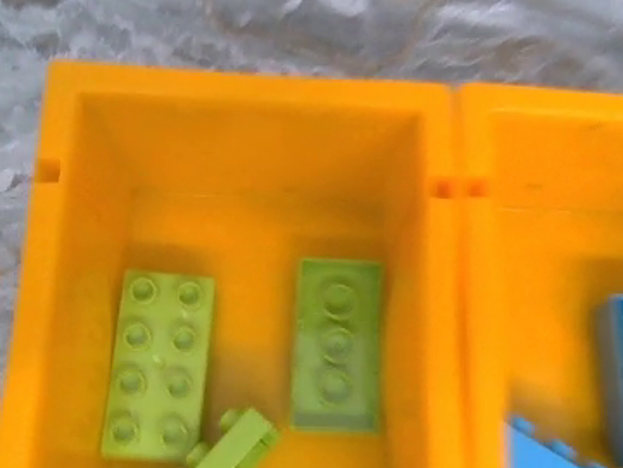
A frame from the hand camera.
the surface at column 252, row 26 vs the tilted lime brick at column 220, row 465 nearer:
The tilted lime brick at column 220, row 465.
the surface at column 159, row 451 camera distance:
22.2 centimetres.
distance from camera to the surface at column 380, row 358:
24.6 centimetres.
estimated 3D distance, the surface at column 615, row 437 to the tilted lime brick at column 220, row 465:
14.4 centimetres.
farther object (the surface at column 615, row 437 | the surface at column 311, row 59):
The surface at column 311, row 59.
